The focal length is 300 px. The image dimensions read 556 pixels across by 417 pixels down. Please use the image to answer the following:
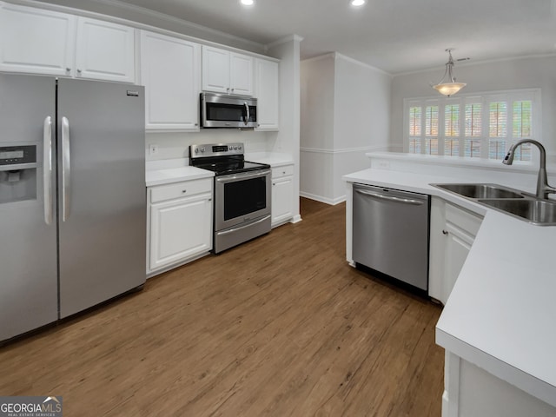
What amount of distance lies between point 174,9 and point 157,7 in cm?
16

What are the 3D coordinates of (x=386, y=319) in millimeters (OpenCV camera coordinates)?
(799, 818, 2205)

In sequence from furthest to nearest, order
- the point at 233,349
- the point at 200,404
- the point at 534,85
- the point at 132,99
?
the point at 534,85
the point at 132,99
the point at 233,349
the point at 200,404

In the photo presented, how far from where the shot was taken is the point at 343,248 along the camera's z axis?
11.5ft

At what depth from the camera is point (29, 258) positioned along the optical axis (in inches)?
75.6

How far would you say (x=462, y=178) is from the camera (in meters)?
2.54

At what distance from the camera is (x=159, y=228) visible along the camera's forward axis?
9.04ft

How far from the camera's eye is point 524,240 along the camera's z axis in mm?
1273

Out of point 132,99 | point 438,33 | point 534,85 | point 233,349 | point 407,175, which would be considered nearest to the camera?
point 233,349

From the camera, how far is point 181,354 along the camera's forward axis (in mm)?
1858

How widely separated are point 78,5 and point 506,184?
3983mm

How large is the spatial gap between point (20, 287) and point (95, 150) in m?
1.00

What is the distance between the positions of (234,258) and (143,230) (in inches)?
42.4

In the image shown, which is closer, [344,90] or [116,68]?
[116,68]

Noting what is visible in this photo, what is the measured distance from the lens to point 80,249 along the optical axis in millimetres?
2127

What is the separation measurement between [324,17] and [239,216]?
253 centimetres

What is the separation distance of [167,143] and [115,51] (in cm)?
103

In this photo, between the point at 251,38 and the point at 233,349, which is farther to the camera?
the point at 251,38

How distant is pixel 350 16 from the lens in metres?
3.46

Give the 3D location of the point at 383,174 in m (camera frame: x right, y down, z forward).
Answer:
(1.02, -0.33, 2.90)

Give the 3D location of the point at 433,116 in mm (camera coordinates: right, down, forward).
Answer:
(3505, -2060, 6711)

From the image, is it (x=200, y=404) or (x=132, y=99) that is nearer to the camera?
(x=200, y=404)

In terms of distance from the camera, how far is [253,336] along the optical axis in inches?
80.0
